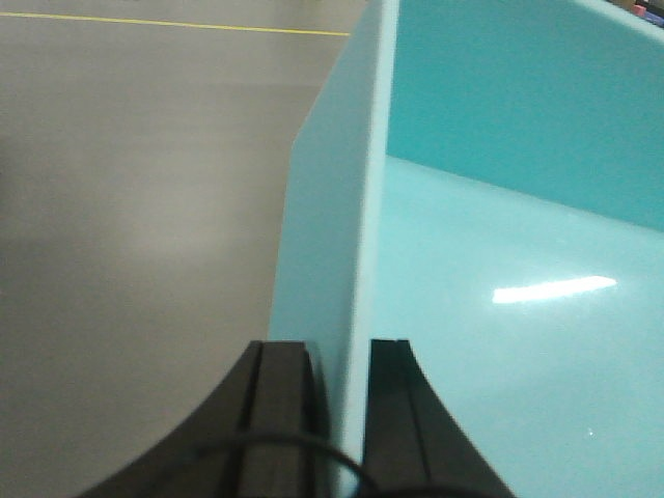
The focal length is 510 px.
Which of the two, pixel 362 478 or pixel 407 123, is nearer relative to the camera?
pixel 362 478

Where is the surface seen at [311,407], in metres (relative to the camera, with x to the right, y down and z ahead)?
(-0.001, 0.033, 0.094)

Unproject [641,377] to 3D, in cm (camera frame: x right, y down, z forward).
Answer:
(15.1, 7.0, 24.3)

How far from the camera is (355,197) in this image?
0.334 feet

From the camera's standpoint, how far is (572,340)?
0.690ft

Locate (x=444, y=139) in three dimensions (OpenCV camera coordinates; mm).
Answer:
(43, -30, 175)

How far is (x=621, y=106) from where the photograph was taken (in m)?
0.187

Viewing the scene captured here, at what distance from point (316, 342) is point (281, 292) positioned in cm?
8.7

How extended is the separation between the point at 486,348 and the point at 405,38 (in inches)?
4.38

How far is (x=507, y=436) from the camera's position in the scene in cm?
18.6

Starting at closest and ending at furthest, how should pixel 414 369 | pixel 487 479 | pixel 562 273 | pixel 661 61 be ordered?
1. pixel 487 479
2. pixel 414 369
3. pixel 661 61
4. pixel 562 273

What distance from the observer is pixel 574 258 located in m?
0.223

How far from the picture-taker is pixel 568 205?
0.232 meters

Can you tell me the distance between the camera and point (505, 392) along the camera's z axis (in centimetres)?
18.7

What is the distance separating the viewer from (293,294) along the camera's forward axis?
15.0cm

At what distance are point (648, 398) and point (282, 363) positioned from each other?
222 mm

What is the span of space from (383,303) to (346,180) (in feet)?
0.369

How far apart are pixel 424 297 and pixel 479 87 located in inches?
2.86

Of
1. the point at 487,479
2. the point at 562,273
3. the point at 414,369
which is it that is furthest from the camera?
the point at 562,273

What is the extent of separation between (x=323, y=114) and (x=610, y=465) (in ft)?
0.601

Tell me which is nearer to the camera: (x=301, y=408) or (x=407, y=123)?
(x=301, y=408)

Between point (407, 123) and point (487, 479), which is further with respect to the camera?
point (407, 123)

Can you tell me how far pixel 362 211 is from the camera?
109 millimetres
